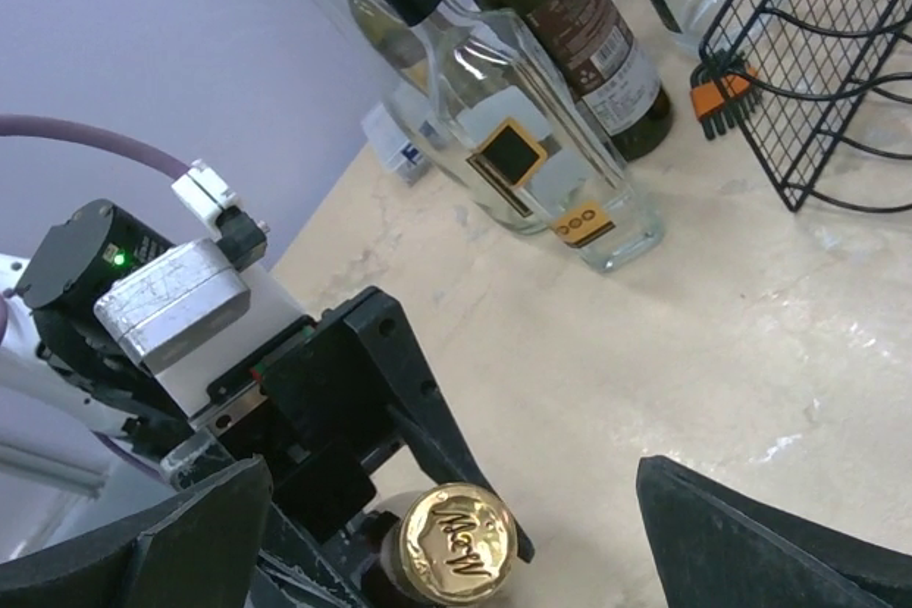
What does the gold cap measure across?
roughly 1.3in

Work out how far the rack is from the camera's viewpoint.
roughly 18.3in

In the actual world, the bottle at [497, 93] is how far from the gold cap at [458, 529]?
roughly 10.2in

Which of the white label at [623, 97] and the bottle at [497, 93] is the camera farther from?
the white label

